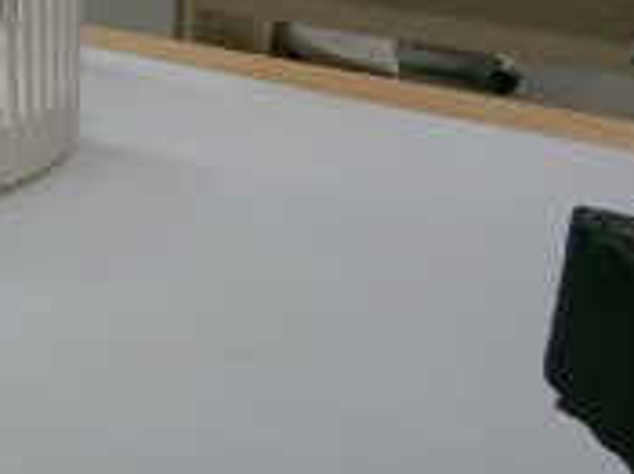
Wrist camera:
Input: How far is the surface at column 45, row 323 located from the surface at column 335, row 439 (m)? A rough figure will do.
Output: 0.10m
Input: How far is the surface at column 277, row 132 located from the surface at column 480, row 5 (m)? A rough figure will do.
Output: 1.12m
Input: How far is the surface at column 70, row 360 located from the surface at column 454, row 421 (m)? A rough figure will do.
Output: 0.11m
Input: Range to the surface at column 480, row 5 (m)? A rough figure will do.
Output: 1.41m
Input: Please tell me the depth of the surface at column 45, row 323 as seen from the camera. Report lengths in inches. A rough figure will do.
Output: 10in
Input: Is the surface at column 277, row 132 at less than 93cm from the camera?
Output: yes
